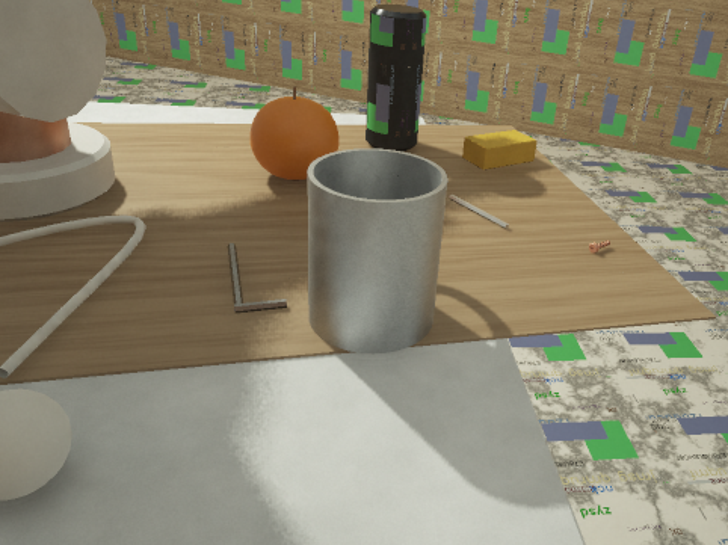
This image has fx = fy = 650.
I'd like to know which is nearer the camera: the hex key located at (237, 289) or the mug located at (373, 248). the mug
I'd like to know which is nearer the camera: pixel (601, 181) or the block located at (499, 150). the block located at (499, 150)
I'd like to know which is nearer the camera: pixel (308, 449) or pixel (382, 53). pixel (308, 449)
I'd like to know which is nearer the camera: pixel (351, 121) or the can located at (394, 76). the can located at (394, 76)
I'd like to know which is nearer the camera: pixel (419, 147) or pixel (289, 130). pixel (289, 130)
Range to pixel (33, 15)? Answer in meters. 0.447 metres
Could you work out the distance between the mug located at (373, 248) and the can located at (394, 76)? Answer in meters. 0.320 metres
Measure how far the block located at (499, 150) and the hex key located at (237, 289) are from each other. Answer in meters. 0.314 metres
